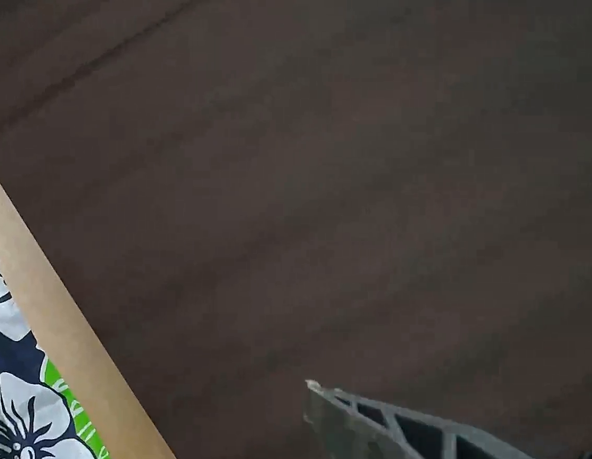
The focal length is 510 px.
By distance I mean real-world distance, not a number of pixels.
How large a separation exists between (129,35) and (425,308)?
0.749 meters

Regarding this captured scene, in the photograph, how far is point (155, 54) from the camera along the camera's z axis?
2.802ft

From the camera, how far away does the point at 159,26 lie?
33.18 inches

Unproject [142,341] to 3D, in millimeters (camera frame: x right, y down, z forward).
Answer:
(-296, 225, 987)

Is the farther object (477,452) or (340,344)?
(340,344)

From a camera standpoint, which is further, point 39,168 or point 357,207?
point 357,207

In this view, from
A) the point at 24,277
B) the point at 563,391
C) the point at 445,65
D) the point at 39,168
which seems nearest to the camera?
the point at 24,277

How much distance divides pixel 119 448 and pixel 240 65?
0.688m

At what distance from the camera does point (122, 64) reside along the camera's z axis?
84.6cm

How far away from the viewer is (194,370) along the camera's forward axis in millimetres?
1019

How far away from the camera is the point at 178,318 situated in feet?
3.235

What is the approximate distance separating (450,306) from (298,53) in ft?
1.839

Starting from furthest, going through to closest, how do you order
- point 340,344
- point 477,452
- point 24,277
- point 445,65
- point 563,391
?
point 563,391, point 340,344, point 445,65, point 24,277, point 477,452

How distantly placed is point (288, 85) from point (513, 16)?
0.422 metres

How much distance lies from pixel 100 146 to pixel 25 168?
0.150 metres

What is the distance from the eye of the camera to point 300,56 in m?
0.906

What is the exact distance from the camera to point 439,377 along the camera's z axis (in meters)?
1.096

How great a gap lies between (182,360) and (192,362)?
0.064ft

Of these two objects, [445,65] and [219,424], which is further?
[219,424]

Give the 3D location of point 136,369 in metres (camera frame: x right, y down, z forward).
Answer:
(-0.314, 0.290, 1.001)

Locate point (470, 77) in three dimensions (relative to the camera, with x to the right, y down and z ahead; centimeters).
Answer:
(31.2, -26.8, 97.1)

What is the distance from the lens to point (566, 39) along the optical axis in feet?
3.245

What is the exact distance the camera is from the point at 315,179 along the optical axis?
0.965 meters
